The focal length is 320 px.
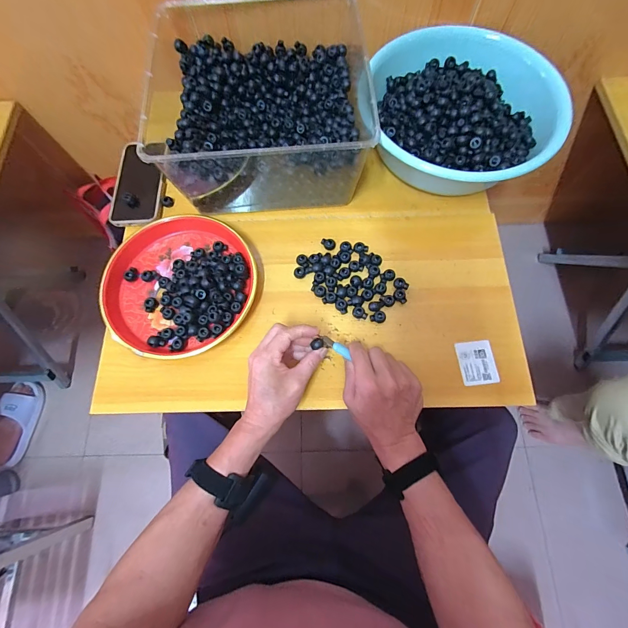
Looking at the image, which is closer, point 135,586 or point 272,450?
point 135,586

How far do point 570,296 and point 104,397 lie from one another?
124.5 centimetres

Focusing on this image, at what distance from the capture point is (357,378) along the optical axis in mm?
394

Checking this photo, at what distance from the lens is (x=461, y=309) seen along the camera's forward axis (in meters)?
0.470

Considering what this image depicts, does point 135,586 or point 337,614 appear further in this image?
point 337,614

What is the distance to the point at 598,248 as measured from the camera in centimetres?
92.2

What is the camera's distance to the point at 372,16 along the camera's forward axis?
490 millimetres

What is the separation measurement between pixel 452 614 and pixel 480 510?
225 millimetres

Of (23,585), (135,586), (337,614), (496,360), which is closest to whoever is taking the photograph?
(135,586)

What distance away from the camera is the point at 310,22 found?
0.487m

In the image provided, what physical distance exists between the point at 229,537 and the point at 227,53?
28.00 inches

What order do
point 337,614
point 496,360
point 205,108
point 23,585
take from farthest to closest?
point 23,585, point 205,108, point 496,360, point 337,614

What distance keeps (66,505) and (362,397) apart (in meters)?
0.871

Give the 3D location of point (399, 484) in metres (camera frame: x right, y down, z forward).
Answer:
(0.100, 0.201, 0.381)

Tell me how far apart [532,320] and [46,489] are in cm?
141.8

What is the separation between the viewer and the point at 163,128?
56.7 cm

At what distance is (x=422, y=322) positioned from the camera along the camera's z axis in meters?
0.464

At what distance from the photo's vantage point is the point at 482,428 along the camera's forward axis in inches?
20.75

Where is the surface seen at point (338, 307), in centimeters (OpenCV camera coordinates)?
(3.5, -1.0, 47.0)

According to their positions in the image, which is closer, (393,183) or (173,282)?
(173,282)

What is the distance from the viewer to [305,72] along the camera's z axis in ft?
1.692

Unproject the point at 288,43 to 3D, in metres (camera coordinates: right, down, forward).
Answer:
(-0.040, -0.424, 0.510)

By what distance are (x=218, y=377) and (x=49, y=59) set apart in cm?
60.0
